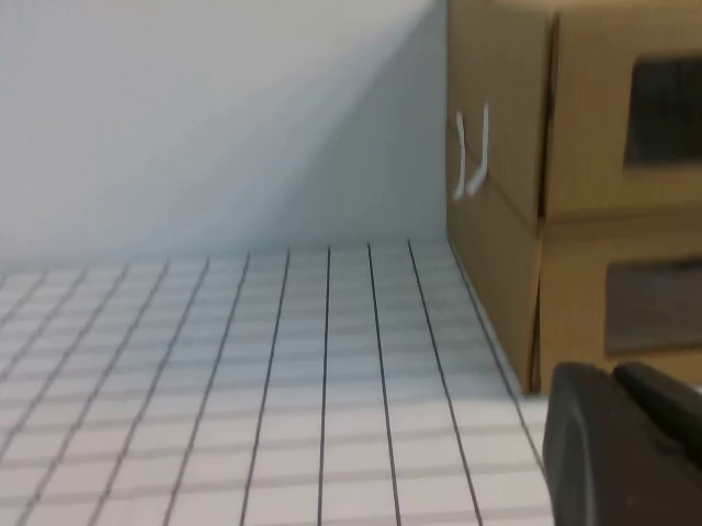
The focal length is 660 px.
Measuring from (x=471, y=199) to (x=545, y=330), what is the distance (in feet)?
0.619

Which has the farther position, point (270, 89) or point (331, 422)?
point (270, 89)

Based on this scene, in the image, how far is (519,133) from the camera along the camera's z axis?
1.480ft

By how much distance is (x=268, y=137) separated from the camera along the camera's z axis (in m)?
0.727

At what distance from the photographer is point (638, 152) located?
418 millimetres

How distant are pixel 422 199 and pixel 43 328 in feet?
1.392

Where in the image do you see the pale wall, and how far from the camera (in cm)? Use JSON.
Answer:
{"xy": [199, 121], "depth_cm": 71.5}

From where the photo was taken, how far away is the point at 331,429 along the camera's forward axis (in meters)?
0.480

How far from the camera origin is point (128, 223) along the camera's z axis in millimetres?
768

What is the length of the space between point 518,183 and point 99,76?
45.8 cm

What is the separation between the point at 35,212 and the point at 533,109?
0.579 m

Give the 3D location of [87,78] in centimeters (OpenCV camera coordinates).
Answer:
(-26.4, -19.9, 69.0)

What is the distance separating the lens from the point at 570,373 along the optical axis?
11.2cm

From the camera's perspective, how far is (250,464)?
17.80 inches

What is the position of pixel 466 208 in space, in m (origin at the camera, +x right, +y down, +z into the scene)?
(0.119, -0.061, 0.646)

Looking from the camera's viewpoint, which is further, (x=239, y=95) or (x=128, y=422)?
(x=239, y=95)

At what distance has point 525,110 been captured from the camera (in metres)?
0.429
